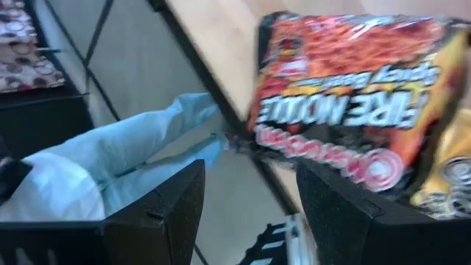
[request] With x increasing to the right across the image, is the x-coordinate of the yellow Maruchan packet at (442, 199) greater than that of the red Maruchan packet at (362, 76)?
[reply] yes
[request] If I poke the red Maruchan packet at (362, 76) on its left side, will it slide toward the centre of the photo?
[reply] no
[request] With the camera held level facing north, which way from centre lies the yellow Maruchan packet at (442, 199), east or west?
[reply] east
